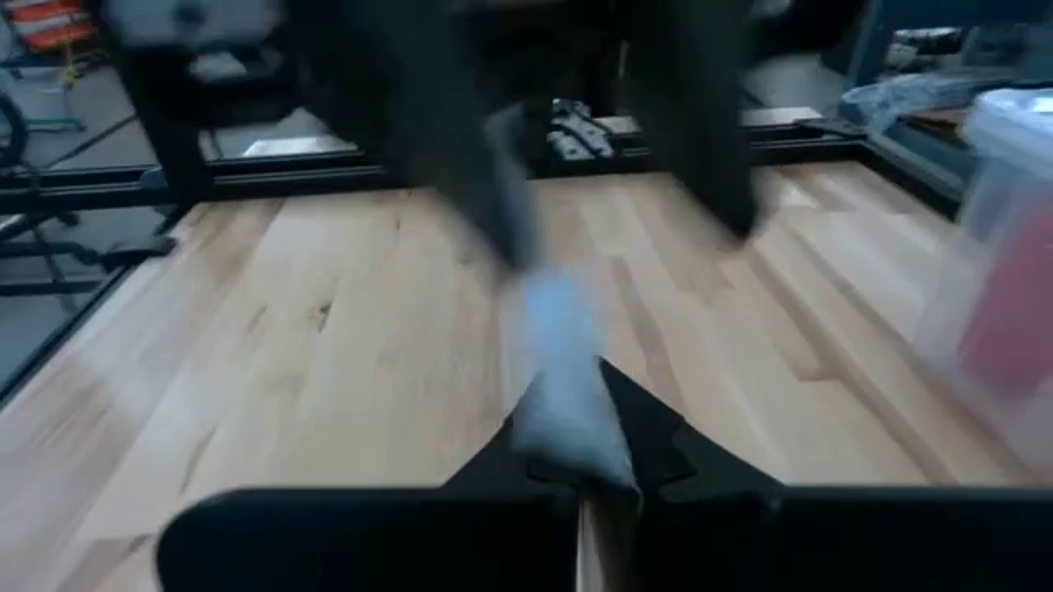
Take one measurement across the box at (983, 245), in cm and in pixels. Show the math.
Physical span ~ 17.5 cm
Edge pixels: (983, 96), (983, 418)
Span in pixels = 418 - 96 = 322 px
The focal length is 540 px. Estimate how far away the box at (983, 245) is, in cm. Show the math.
Depth = focal length * physical span / span in pixels = 540 * 17.5 / 322 = 29.3 cm
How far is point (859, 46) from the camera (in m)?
1.670
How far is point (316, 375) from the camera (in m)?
0.345
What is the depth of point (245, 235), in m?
0.501
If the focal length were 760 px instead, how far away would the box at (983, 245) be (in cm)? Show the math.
Depth = focal length * physical span / span in pixels = 760 * 17.5 / 322 = 41.3 cm
